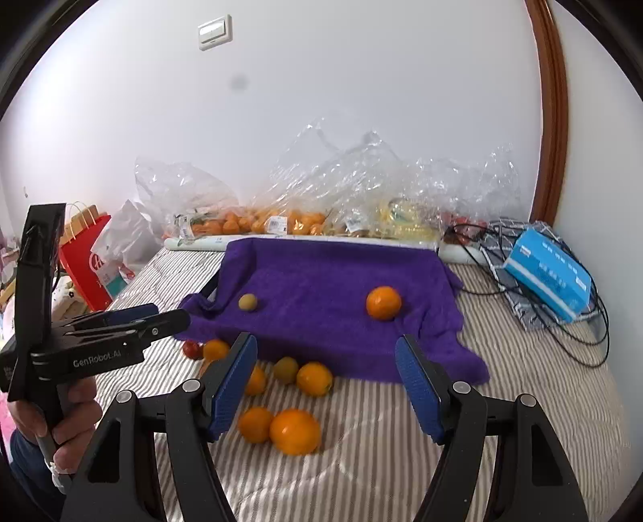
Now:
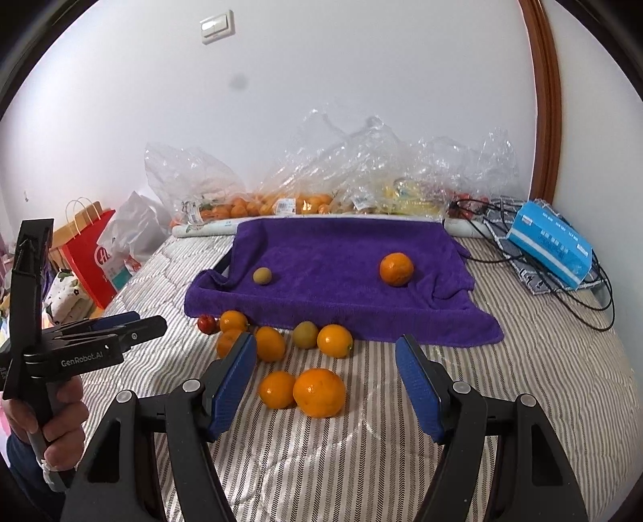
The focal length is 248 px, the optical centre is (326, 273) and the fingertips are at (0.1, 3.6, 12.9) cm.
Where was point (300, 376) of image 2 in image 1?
[278, 415]
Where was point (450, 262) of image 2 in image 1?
[440, 297]
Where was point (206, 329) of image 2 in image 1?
[191, 355]
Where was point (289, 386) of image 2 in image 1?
[266, 422]
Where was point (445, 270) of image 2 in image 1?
[435, 304]
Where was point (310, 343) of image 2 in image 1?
[290, 378]
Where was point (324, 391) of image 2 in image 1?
[300, 430]
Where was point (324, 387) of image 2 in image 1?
[301, 426]
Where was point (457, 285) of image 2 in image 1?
[445, 325]
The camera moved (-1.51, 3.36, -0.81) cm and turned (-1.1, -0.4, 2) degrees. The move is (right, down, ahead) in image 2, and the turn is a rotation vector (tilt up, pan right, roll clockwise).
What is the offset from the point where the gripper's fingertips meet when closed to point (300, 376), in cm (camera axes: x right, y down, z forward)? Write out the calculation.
Match in image 1: (278, 415)
Lens distortion: too large to triangulate
Depth by eye: about 19.2 cm
Right of the camera: about -2.1 cm
Down from the camera: about 8.6 cm
Offset = (right, down, depth) - fingertips = (-2.1, 8.6, 19.2) - (0.1, 3.6, 12.9) = (-2.2, 5.0, 6.3) cm
Between the fingers? no
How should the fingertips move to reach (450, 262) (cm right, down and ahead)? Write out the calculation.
Match in image 1: (440, 297)
Lens distortion: too large to triangulate
Depth by eye: about 29.5 cm
Right of the camera: about 16.2 cm
Down from the camera: about -1.3 cm
Offset = (right, down, depth) - fingertips = (16.2, -1.3, 29.5) - (0.1, 3.6, 12.9) = (16.1, -4.9, 16.6) cm
Between the fingers? no
